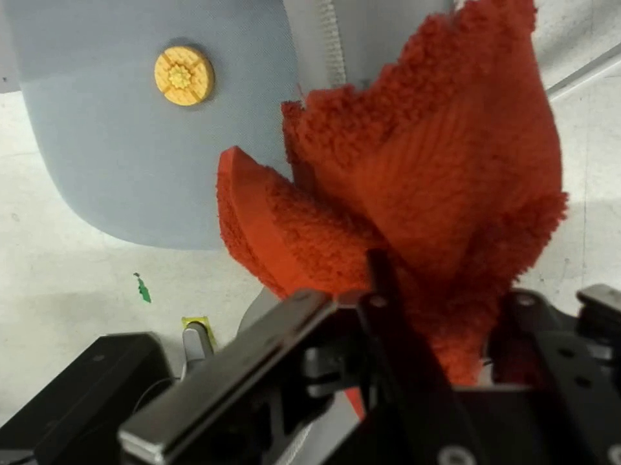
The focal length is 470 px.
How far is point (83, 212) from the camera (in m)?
0.738
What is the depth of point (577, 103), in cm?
95.6
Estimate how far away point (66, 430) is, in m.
1.085
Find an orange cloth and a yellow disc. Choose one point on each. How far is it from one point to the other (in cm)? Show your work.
Orange cloth: at (425, 159), depth ≈ 15.0 cm
Yellow disc: at (183, 72), depth ≈ 61.1 cm
Gap across the image ≈ 29.7 cm
Depth gap = 61.1 − 15.0 = 46.1 cm
Straight-line distance = √(gap across the image² + depth gap²) = √(29.7² + 46.1²) = 54.8 cm
